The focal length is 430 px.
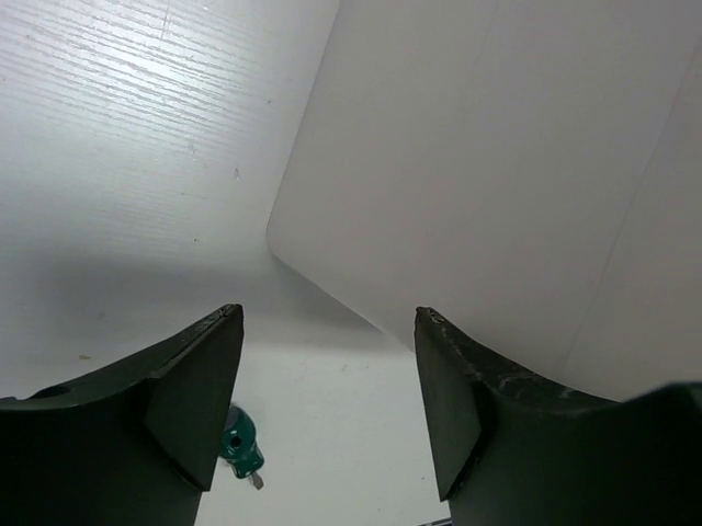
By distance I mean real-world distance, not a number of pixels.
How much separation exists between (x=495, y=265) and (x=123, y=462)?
0.12m

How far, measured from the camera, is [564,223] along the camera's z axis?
0.12m

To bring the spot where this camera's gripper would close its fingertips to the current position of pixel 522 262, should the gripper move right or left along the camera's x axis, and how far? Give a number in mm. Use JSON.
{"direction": "right", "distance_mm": 62}

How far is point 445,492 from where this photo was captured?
0.339 feet

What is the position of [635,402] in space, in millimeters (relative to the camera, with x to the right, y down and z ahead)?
(28, 13, 41)

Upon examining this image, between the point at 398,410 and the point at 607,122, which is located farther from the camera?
the point at 398,410

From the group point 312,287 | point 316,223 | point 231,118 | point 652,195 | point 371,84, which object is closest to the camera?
point 652,195

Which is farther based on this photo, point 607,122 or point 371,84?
point 371,84

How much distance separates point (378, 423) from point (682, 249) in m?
0.36

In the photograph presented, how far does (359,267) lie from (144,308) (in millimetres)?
159

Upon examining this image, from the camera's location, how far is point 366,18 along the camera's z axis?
9.46 inches

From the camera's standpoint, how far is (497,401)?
71 mm

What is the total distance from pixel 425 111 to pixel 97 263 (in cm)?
21.1

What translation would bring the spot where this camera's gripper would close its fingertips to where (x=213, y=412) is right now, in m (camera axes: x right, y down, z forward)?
(-0.030, 0.023, -0.031)

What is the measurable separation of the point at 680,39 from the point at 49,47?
0.27 m

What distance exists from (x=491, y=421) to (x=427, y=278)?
0.327 ft

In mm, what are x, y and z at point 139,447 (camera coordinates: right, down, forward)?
(-37, 33, 78)

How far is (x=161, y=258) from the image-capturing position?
279 mm

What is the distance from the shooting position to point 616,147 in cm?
11.8

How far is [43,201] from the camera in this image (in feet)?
0.78

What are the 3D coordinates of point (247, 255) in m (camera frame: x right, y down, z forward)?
(-0.068, -0.008, 0.308)

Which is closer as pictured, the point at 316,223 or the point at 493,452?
the point at 493,452

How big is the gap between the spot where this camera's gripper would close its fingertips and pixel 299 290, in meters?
0.19

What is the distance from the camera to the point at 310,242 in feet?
0.83

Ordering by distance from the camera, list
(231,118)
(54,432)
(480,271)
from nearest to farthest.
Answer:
(54,432), (480,271), (231,118)

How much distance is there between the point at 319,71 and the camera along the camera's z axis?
0.28 m

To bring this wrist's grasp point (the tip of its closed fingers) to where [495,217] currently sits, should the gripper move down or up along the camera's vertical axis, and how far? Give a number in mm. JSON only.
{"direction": "up", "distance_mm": 34}
